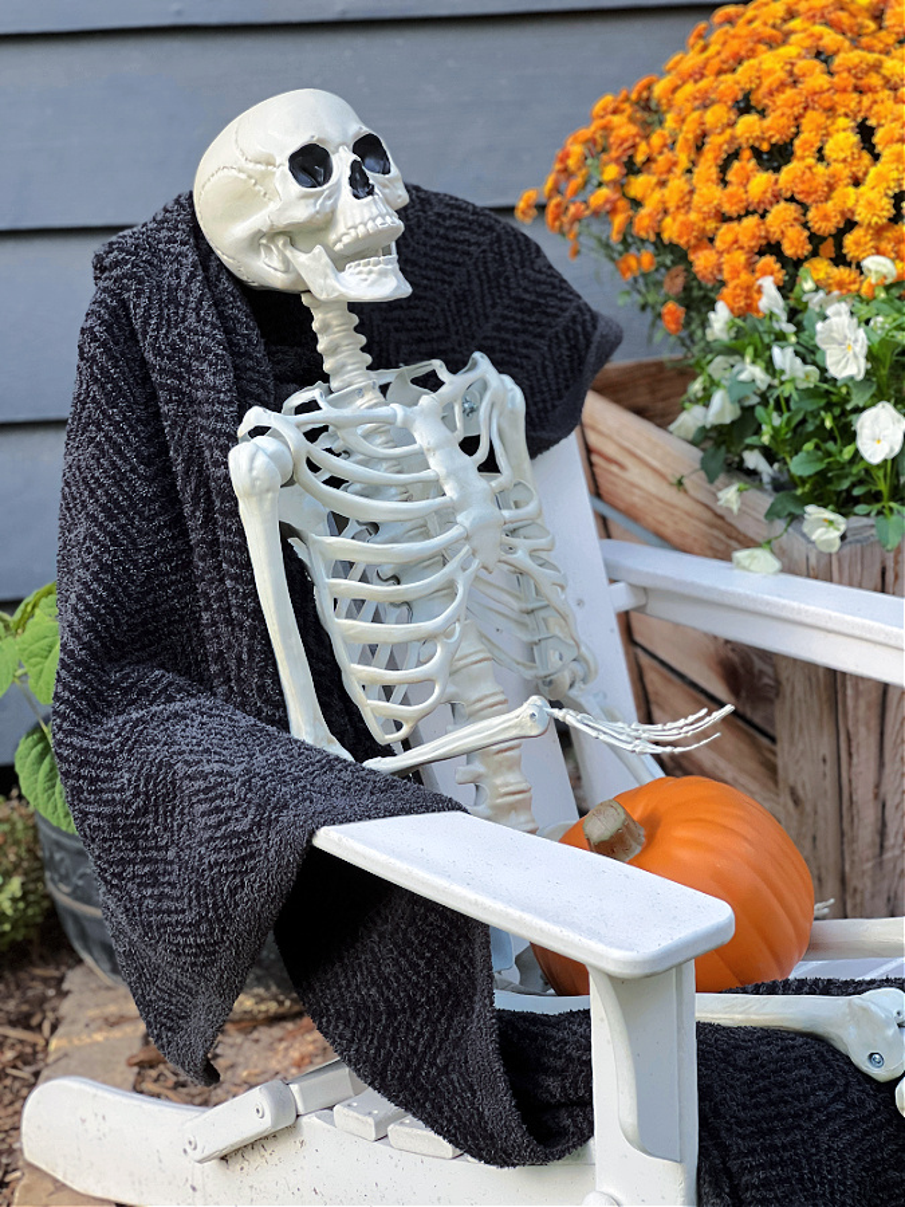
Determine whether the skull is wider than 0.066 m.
Yes
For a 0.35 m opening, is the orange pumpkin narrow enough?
Yes
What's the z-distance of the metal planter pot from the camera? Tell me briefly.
About 2.10 m.
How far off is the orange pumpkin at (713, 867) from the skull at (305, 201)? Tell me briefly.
Somewhere around 0.64 m.
